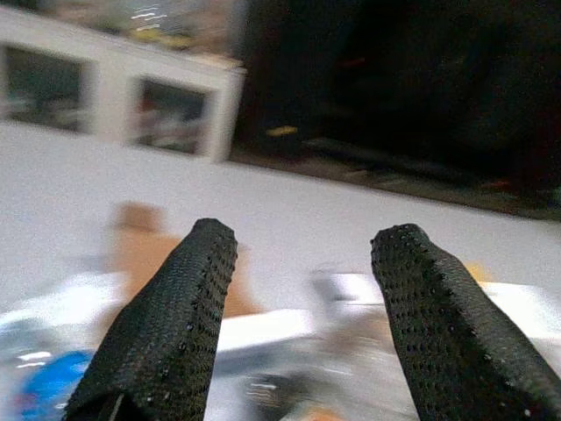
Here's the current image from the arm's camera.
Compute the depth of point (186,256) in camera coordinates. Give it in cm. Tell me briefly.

Along the camera's viewing axis, point (186,256) is 7.4cm out.

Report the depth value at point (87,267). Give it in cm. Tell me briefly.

From the viewpoint of this photo, point (87,267) is 36.6cm away.

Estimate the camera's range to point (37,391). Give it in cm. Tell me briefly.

In camera coordinates, point (37,391) has a depth of 20.0cm.

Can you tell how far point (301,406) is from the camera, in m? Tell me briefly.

The range from the camera to point (301,406) is 0.244m.

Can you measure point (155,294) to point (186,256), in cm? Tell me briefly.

Point (155,294) and point (186,256) sit about 1.2cm from each other.

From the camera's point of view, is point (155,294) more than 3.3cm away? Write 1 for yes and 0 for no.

1

